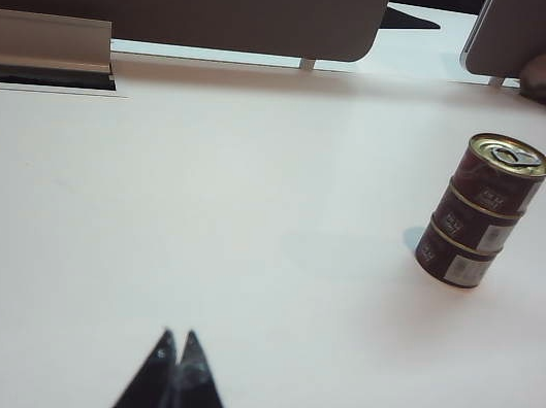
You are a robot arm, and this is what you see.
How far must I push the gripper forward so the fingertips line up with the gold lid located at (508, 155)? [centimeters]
23.0 cm.
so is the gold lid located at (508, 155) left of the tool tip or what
Nope.
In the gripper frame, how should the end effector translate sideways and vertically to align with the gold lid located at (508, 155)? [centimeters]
20.7 cm right, 7.7 cm down.
